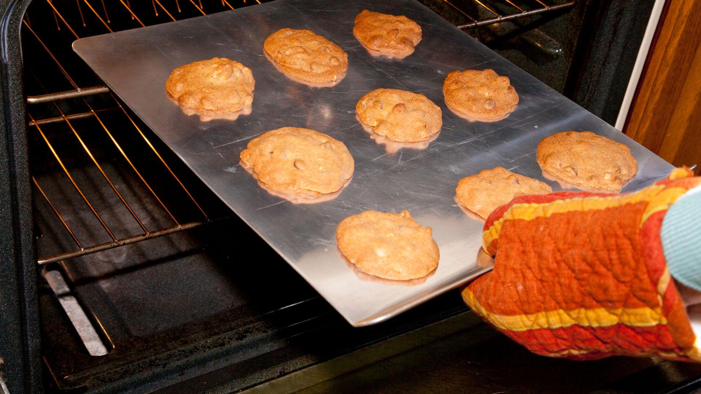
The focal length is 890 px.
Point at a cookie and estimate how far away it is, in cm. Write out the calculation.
Pixel: (299, 162)
Opposite edges: (242, 152), (352, 170)
Size in the image = √((352 − 242)² + (170 − 152)²) = 111 px
True size ≈ 8.2 cm
Depth = focal length × true size / size in the image = 890 × 8.2 / 111 = 65.7 cm
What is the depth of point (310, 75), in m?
0.747
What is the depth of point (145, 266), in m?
0.932
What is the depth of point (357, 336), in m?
0.761
